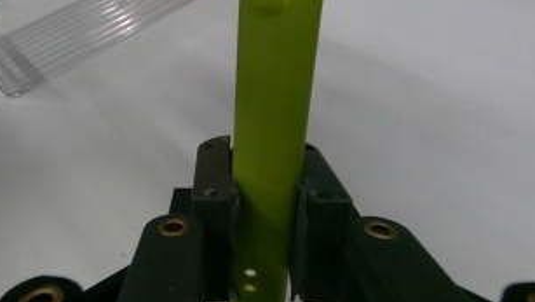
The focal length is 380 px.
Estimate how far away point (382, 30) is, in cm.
26.6
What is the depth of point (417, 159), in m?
0.19
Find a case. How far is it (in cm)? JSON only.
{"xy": [279, 61], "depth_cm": 7.3}
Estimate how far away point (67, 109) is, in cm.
25.4
